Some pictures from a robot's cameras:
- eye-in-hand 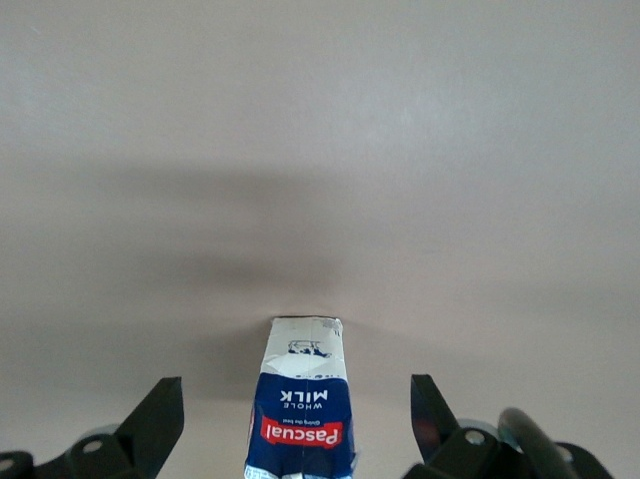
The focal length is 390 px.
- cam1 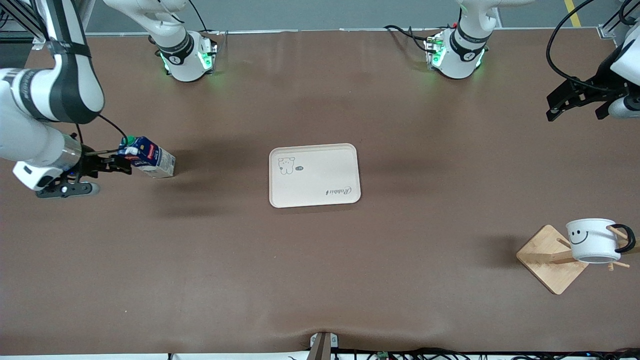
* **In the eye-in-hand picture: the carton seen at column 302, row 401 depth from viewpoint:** 253 mm
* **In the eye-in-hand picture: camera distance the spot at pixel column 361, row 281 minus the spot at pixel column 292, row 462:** 175 mm
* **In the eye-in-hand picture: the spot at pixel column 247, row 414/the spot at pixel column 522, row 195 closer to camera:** the spot at pixel column 522, row 195
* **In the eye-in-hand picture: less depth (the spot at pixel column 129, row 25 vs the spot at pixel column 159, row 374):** the spot at pixel column 129, row 25
